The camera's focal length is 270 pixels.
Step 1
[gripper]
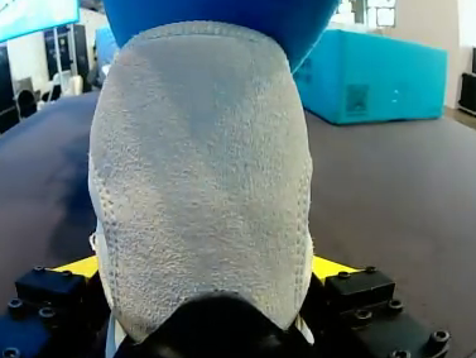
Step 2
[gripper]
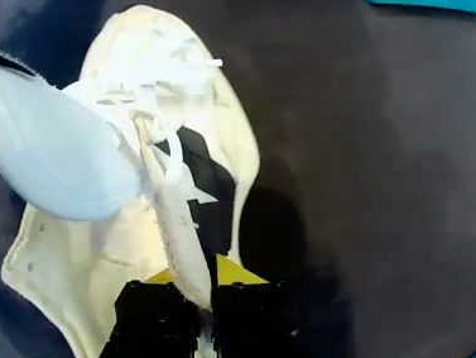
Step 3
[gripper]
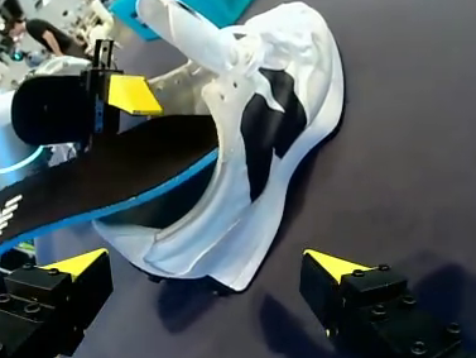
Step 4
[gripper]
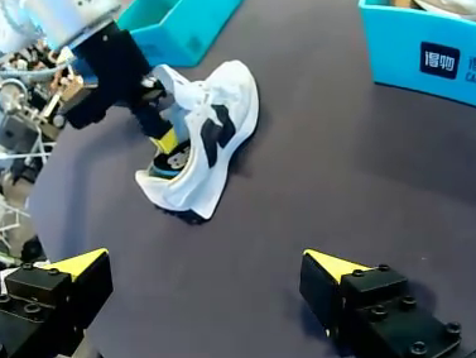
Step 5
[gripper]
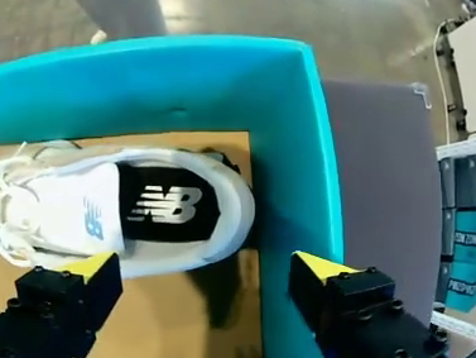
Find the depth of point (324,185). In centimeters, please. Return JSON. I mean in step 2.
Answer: {"estimate_cm": 18.9}
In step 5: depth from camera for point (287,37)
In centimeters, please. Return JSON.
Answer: {"estimate_cm": 118.1}
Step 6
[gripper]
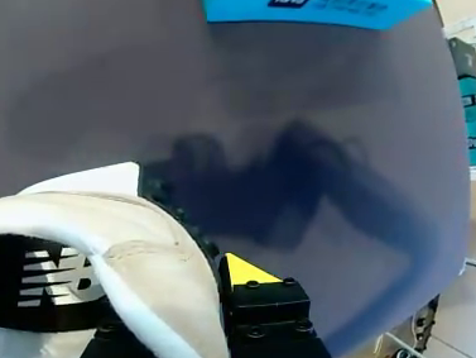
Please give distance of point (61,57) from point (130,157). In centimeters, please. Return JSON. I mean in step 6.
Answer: {"estimate_cm": 17.8}
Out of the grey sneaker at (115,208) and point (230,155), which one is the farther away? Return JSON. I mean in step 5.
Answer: {"estimate": "point (230,155)"}
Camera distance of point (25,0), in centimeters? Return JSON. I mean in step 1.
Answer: {"estimate_cm": 106.7}
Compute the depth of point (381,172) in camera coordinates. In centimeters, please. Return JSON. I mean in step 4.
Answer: {"estimate_cm": 31.1}
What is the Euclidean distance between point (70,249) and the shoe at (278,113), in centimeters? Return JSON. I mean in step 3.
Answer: {"estimate_cm": 44.5}
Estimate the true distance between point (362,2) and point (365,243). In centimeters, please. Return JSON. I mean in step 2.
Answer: {"estimate_cm": 22.2}
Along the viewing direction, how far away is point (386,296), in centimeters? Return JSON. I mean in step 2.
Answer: {"estimate_cm": 17.8}
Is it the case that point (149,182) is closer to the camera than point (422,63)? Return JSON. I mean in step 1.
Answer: {"estimate": true}
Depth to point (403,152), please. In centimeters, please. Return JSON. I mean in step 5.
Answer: {"estimate_cm": 32.5}
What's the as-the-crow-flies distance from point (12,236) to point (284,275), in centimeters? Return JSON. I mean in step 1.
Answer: {"estimate_cm": 21.2}
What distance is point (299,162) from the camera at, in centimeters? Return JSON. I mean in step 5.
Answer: {"estimate_cm": 16.1}
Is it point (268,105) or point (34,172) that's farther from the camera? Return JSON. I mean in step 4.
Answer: {"estimate": "point (34,172)"}
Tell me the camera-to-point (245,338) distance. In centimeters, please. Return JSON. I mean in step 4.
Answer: {"estimate_cm": 30.7}
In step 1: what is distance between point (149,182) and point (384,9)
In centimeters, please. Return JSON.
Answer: {"estimate_cm": 631.0}
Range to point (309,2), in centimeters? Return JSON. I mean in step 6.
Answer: {"estimate_cm": 30.3}
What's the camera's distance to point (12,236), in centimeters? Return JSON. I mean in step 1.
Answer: {"estimate_cm": 15.5}
